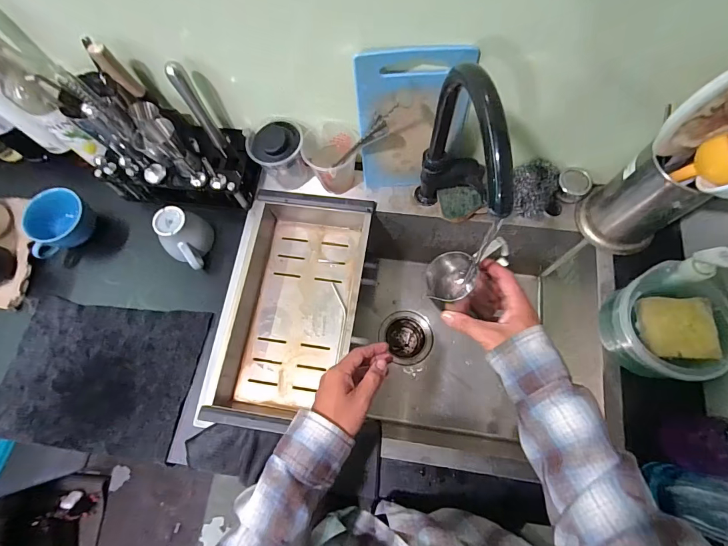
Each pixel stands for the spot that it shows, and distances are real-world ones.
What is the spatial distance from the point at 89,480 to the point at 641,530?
5.467 ft

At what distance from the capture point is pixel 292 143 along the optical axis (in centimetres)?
58.8

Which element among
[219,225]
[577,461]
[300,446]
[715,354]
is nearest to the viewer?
[577,461]

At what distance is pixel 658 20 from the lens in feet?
1.357

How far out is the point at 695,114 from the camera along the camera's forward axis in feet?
1.283

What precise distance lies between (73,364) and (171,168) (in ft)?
1.135

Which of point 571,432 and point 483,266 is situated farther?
point 483,266

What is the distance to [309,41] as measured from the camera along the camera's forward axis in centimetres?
75.6

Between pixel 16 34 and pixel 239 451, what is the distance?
0.650 metres

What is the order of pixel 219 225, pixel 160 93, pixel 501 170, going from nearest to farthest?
pixel 501 170 → pixel 160 93 → pixel 219 225

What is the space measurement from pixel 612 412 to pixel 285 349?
1.606ft

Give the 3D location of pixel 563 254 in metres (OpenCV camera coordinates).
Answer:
(0.368, -0.034, 0.695)

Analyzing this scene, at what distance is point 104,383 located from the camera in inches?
22.59

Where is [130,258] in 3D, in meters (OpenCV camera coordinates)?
(-0.402, -0.026, 0.647)

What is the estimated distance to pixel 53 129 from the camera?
0.592m

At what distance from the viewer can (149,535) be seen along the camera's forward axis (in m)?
1.341

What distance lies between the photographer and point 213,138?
0.602 m

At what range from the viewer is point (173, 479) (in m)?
1.334

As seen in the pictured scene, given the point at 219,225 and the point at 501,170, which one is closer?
the point at 501,170

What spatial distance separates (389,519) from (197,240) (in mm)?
483

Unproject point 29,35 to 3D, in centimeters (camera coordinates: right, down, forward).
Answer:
(-45.1, -32.1, 50.7)

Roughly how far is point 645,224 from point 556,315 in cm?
23.8

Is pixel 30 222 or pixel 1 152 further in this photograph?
pixel 1 152
